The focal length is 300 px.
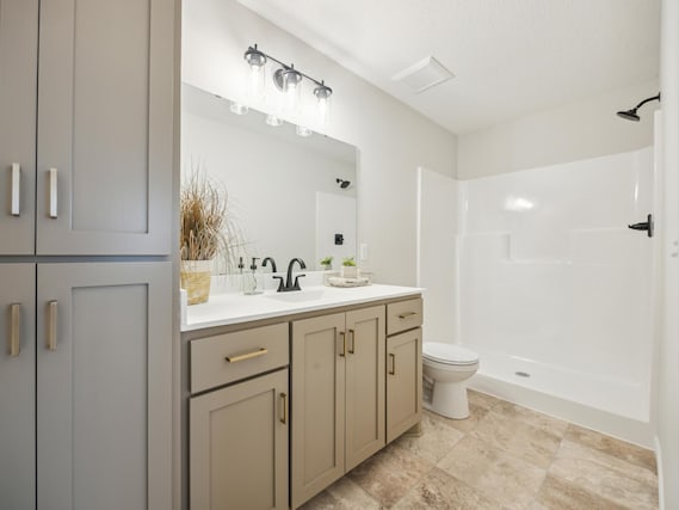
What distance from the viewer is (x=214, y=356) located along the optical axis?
0.97m

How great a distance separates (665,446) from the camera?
139 cm

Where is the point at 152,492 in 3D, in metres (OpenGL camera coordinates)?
(-0.54, -0.69, -0.84)

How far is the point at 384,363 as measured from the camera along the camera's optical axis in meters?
1.62

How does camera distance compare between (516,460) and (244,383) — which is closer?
(244,383)

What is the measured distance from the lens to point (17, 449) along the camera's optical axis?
66cm

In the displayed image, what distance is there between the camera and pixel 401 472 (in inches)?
63.4

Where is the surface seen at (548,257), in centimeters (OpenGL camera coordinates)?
(178, -2, -268)

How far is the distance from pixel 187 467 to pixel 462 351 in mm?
1910

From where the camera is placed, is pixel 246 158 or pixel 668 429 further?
pixel 246 158

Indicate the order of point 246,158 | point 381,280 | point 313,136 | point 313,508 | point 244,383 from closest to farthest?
point 244,383
point 313,508
point 246,158
point 313,136
point 381,280

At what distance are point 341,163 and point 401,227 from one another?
2.55 ft

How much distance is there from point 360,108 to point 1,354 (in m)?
2.22

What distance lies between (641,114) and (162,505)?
3.53 metres

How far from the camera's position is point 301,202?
1891 mm

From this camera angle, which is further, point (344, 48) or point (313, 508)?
point (344, 48)

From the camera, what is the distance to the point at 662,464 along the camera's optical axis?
150 centimetres

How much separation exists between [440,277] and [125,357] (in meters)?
2.65

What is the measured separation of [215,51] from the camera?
1.45 meters

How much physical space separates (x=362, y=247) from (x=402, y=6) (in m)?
1.37

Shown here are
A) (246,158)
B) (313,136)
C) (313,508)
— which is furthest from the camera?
(313,136)

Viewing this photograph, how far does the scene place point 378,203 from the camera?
2315 mm

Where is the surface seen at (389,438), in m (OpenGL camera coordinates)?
(0.27, -1.00, -1.66)
